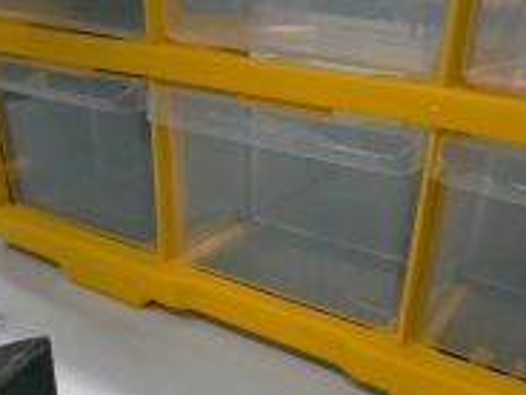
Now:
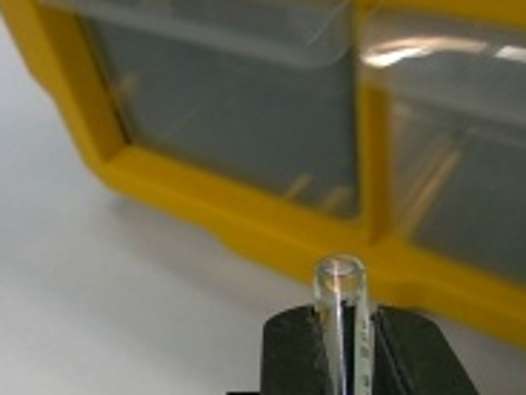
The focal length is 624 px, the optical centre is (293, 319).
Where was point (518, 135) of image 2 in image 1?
[242, 168]
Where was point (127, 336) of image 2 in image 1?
out of view
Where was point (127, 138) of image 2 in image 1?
[12, 200]
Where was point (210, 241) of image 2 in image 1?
[57, 274]
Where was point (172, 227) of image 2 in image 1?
[31, 264]
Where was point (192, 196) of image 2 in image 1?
[48, 231]
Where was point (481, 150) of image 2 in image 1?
[224, 180]
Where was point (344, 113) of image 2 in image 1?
[148, 159]
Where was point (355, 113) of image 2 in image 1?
[154, 158]
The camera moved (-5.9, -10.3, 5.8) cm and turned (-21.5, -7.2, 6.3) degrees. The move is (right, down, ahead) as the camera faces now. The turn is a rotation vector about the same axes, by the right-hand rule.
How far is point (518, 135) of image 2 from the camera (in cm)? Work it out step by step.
Match in image 1: (242, 168)
Lens distortion: small
Corrected for the turn = (242, 168) rotated by (21.5, 7.2, -6.3) degrees = (285, -114)
Parallax in y = -114 - 135 = -249 px
Pixels from centre = -114 - 319 = -433 px
Depth = (focal length × move down - pixels from centre × move ahead) / parallax = (624 × (-10.3) - (-433) × 5.8) / (-249) = (-6427.2 - (-2511.4)) / (-249) = -3915.8 / (-249) = 15.7 cm
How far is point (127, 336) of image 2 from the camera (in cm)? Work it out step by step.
Match in image 1: out of view, so can't triangulate
Depth ≈ 23.0 cm
